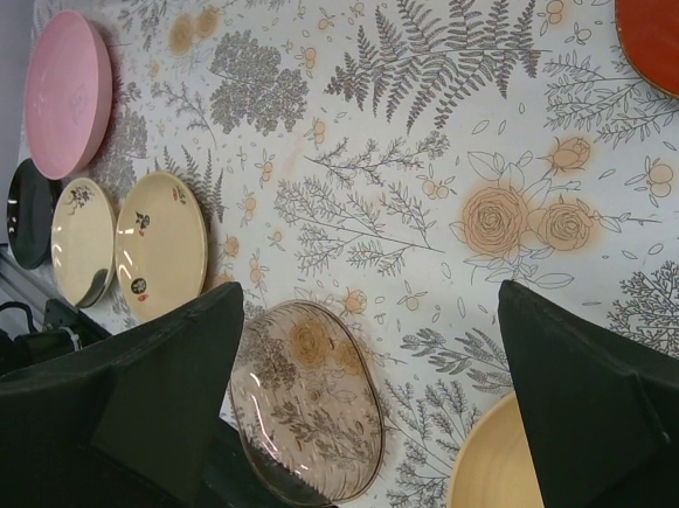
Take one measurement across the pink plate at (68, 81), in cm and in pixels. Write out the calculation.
True size ≈ 19.2 cm
Edges: (68, 11), (68, 174)
Size in pixels = 174 - 11 = 163 px
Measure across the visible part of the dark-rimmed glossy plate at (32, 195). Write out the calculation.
True size ≈ 13.7 cm
Edges: (21, 267), (38, 170)
Size in pixels = sqrt((38 - 21)^2 + (267 - 170)^2) = 98 px
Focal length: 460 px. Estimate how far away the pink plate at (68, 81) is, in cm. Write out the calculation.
Distance from the camera = focal length * true size / size in pixels = 460 * 19.2 / 163 = 54.2 cm
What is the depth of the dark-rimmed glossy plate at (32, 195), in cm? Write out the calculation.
Distance from the camera = focal length * true size / size in pixels = 460 * 13.7 / 98 = 64.3 cm
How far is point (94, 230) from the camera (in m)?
0.54
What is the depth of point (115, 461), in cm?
7.6
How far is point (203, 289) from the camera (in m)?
0.43
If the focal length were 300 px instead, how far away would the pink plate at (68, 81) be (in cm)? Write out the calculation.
Distance from the camera = focal length * true size / size in pixels = 300 * 19.2 / 163 = 35.3 cm
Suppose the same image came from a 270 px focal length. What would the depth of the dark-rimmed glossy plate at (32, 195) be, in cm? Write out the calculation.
Distance from the camera = focal length * true size / size in pixels = 270 * 13.7 / 98 = 37.7 cm
